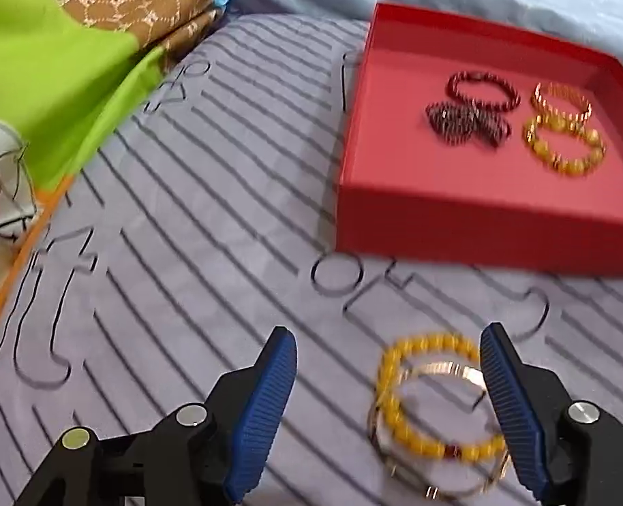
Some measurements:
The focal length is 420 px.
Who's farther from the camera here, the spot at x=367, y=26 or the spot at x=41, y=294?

The spot at x=367, y=26

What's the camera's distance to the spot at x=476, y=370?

About 17.5 cm

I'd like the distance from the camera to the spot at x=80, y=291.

About 19.8 cm

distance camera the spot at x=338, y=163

About 25.7 cm

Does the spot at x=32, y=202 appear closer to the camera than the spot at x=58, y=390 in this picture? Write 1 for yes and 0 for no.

0

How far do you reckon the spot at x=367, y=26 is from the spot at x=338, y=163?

About 21.8 cm

